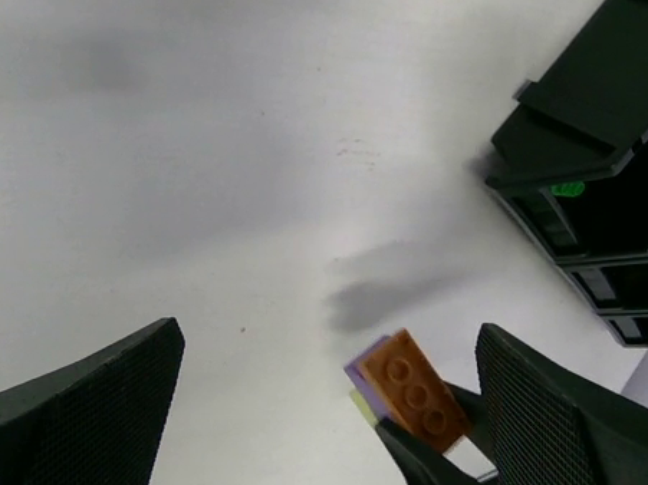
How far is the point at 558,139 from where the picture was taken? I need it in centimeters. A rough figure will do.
30 centimeters
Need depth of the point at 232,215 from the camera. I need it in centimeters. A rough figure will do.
27 centimeters
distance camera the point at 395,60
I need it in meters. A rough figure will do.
0.27 meters
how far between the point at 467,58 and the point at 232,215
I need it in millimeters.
148 millimeters
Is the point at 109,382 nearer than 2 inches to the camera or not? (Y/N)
N
